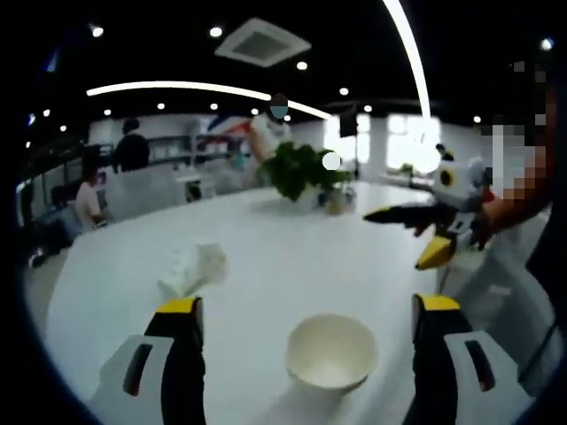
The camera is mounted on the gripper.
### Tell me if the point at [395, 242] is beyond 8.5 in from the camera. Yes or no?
Yes.

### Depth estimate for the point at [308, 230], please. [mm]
The camera is 630 mm from the point at [308, 230].

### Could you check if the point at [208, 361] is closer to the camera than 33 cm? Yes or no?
Yes.

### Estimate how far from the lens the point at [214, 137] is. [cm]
472.8 cm.

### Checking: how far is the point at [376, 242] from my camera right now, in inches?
It's about 21.4 in away.

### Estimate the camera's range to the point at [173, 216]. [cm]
Estimated at 75.2 cm.

